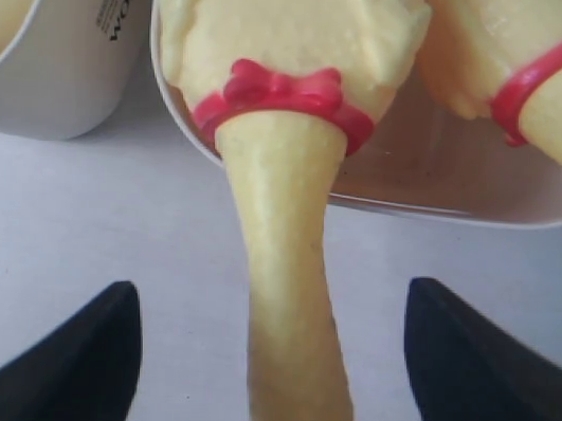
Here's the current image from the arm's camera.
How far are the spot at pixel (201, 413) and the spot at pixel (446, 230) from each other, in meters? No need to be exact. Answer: Around 0.18 m
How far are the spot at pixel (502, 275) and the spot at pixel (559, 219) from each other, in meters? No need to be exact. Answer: Around 0.16 m
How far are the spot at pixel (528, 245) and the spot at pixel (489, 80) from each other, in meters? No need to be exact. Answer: Around 0.17 m
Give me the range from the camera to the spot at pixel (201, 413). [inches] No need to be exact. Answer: Around 12 in
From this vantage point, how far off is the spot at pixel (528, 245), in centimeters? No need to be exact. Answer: Around 32 cm
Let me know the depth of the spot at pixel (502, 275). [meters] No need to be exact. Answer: Around 0.32 m
